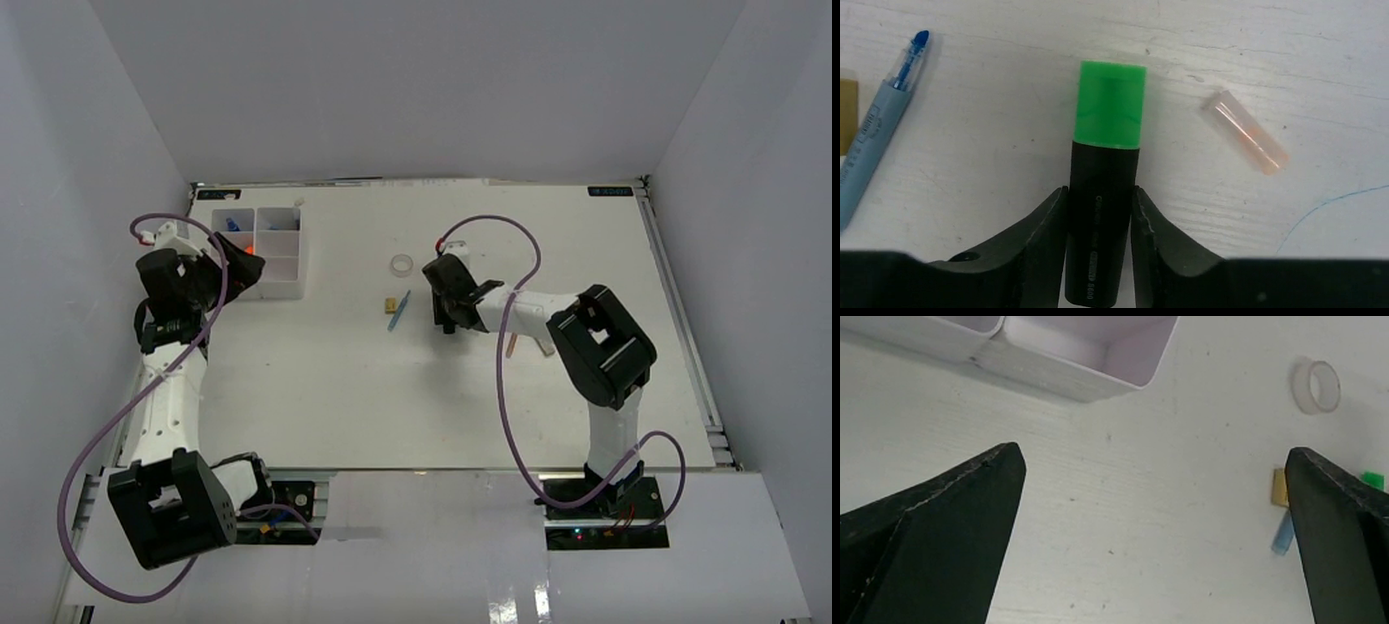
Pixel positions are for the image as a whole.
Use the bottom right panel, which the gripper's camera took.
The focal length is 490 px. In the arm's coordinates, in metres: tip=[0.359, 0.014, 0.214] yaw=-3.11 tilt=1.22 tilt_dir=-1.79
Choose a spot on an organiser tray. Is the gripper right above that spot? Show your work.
Organiser tray: pixel (985, 334)
Where the gripper would land: (988, 493)
Gap right in the image ~ -0.027 m
Gap up in the image ~ 0.075 m
Image right, in the arm's axes = (cos(yaw), sin(yaw)) = (cos(-3.11), sin(-3.11)) = (-1.000, -0.032)
Image up, in the arm's axes = (-sin(yaw), cos(yaw)) = (0.032, -1.000)
Move = gap right * image right + gap up * image up = -0.027 * (-1.000, -0.032) + 0.075 * (0.032, -1.000) = (0.029, -0.074) m
Target = tip + move = (0.359, 0.014) + (0.029, -0.074) = (0.388, -0.060) m
Length of the move = sqrt(0.029**2 + (-0.074)**2) = 0.079 m
Lined up (within 0.02 m)? 0.079 >= 0.02, so no
